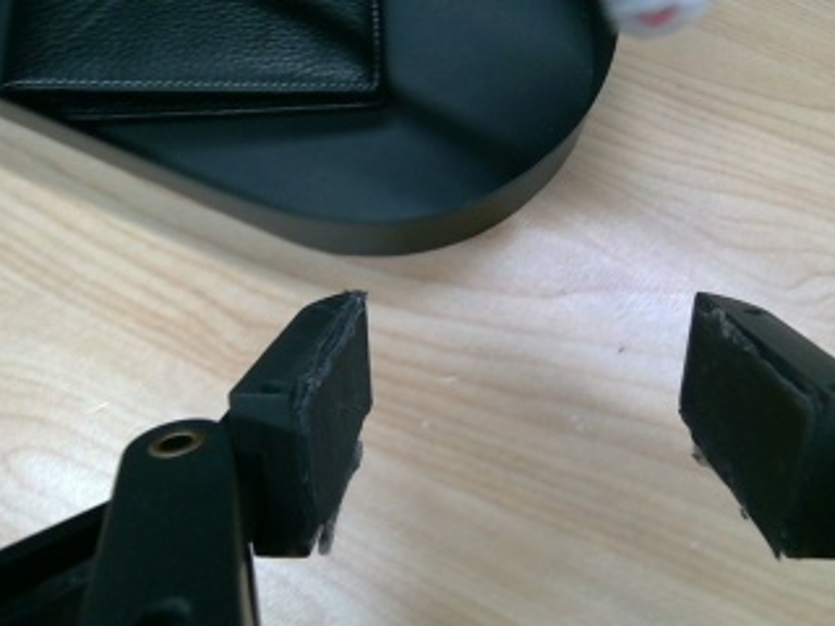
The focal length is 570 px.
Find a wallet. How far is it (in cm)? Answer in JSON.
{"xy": [110, 58], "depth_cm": 16.9}
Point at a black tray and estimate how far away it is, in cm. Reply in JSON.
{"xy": [379, 181], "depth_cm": 18.5}
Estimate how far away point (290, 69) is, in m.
0.175
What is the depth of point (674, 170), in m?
0.194
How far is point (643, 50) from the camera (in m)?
0.204
